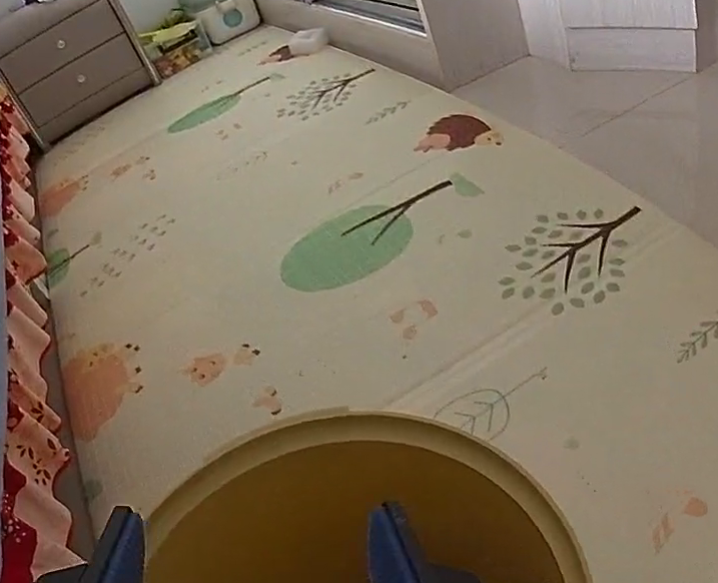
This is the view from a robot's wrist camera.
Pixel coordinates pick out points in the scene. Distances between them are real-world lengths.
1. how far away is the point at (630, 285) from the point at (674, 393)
approx. 16.7 centimeters
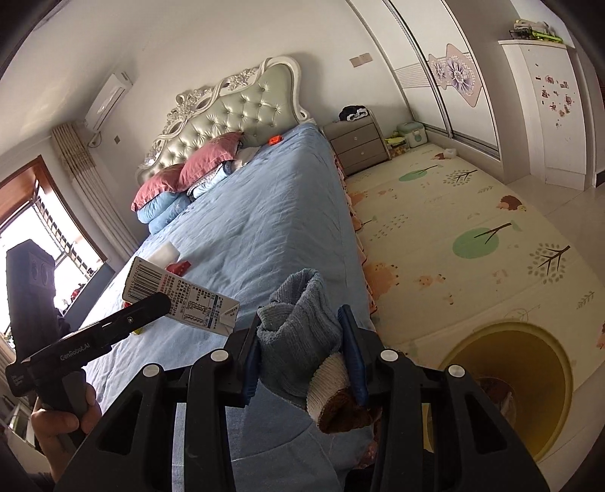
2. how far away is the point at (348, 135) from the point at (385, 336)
approx. 148.3 centimeters
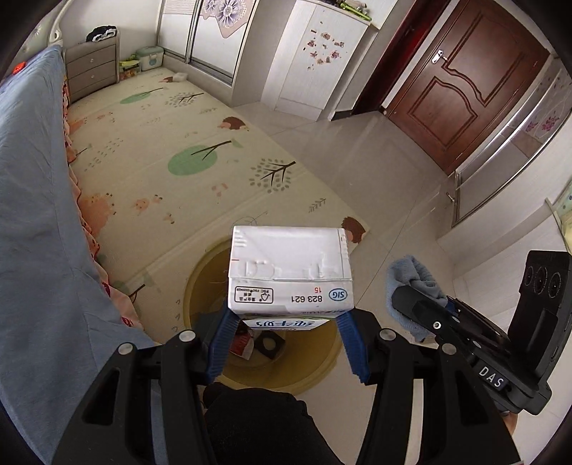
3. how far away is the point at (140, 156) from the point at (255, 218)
approx. 55.3 centimeters
